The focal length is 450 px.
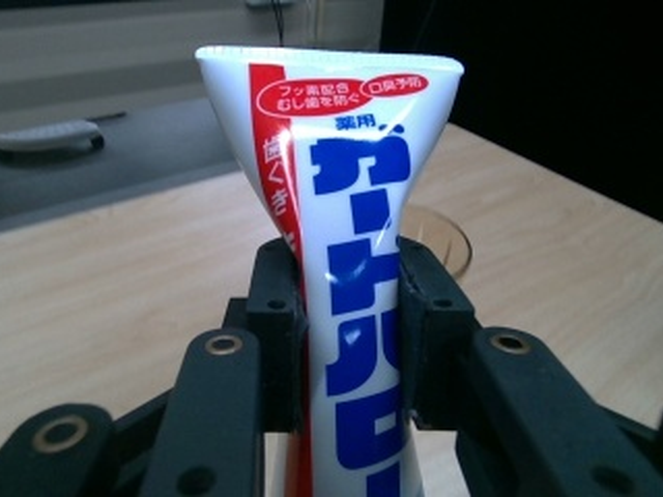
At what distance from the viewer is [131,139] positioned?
190.7 centimetres

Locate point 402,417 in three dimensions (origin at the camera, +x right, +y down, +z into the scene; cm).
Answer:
(1.4, 3.4, 9.2)

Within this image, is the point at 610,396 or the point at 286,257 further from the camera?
the point at 610,396

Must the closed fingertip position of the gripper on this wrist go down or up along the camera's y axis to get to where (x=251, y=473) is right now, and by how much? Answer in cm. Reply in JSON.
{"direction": "down", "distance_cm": 1.7}

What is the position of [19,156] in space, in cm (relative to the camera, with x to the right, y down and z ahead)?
(-127.4, -37.8, 172.3)

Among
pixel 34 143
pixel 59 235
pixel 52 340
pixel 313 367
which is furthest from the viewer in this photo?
pixel 34 143

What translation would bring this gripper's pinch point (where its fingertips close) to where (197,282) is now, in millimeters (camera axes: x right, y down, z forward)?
(-111, 21, 252)

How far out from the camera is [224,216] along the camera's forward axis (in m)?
0.444

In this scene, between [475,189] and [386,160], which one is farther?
[475,189]

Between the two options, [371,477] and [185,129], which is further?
[185,129]

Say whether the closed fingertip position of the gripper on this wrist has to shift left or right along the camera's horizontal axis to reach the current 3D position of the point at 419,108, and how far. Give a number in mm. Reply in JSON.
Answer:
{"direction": "right", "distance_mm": 18}

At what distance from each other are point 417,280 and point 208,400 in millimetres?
45

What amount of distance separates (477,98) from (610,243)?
0.850 meters

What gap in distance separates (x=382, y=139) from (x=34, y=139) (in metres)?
1.984

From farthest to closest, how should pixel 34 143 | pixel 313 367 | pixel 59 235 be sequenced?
pixel 34 143 > pixel 59 235 > pixel 313 367

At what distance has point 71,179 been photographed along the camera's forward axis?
63.77 inches

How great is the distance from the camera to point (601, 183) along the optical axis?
1.019m

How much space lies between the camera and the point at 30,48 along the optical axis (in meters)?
1.106

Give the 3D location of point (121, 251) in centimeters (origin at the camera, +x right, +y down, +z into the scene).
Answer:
(-18.9, 0.3, 38.8)

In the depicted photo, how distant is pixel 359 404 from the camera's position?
0.288 feet

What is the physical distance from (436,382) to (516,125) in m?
1.186

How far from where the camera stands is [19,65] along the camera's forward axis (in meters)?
1.111

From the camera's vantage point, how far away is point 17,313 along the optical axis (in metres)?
0.321

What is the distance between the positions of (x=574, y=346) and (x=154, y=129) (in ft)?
6.678

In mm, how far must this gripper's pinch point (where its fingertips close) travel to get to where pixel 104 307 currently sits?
284

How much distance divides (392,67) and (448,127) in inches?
23.97

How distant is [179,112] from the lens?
2169 millimetres
